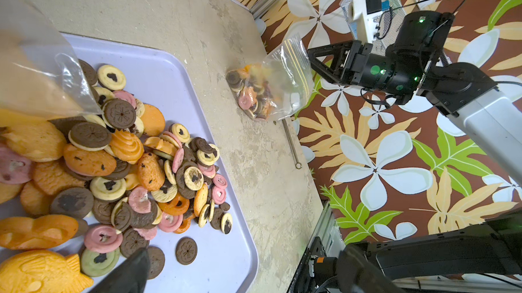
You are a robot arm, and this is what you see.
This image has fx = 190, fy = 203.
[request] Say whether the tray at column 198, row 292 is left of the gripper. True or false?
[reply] true
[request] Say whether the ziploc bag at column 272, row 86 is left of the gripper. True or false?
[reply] false
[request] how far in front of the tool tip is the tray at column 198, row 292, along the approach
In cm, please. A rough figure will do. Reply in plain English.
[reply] Ignoring sideways offset, the tray at column 198, row 292 is ahead of the fingertips along the tool axis by 8 centimetres.
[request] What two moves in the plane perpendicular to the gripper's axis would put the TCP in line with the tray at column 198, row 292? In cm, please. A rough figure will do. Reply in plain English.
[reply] In the end effector's frame, pointing the fingers straight at the tray at column 198, row 292 calls for a shift of 6 centimetres left and 18 centimetres down.
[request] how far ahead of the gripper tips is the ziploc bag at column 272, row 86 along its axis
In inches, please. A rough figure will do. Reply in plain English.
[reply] The forward offset of the ziploc bag at column 272, row 86 from the gripper's fingertips along the gripper's pointing direction is 15 inches.
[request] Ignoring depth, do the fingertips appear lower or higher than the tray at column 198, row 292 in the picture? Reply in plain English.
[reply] In the picture, the fingertips appear higher than the tray at column 198, row 292.
